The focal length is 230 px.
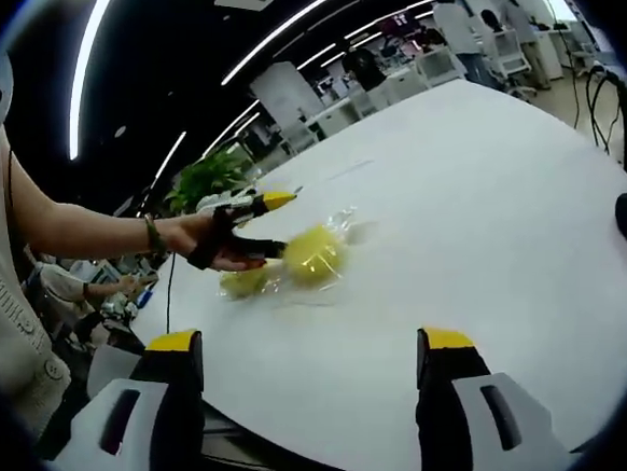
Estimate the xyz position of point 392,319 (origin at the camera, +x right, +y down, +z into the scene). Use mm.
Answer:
(76, 81, 200)

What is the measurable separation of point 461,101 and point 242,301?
77.9 cm

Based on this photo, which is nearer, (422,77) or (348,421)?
(348,421)

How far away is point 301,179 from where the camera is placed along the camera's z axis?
0.802 metres

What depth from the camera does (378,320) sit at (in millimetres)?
209

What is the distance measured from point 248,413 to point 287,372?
2.91 inches

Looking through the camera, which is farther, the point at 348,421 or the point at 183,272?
the point at 183,272

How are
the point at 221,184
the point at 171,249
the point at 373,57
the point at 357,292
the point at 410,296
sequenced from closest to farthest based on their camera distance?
the point at 410,296 → the point at 357,292 → the point at 171,249 → the point at 221,184 → the point at 373,57

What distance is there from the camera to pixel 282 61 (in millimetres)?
4482

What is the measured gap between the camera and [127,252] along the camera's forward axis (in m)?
0.264

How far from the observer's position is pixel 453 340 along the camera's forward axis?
0.085m

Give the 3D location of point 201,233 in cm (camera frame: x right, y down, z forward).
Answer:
(-17.0, -0.3, 31.8)

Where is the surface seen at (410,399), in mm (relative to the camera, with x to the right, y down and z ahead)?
(76, 126, 130)

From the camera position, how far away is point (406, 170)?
0.392 meters

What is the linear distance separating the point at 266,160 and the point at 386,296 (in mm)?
5462

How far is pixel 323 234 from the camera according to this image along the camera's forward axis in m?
0.320

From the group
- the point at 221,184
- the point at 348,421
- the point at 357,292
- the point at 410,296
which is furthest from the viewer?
the point at 221,184

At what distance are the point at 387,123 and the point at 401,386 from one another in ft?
2.645

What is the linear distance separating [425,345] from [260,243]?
0.302 meters

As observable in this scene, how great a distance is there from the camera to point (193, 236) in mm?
310

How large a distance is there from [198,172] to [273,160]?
181.24 inches

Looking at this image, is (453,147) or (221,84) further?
(221,84)

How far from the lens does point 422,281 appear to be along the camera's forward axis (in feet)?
0.685
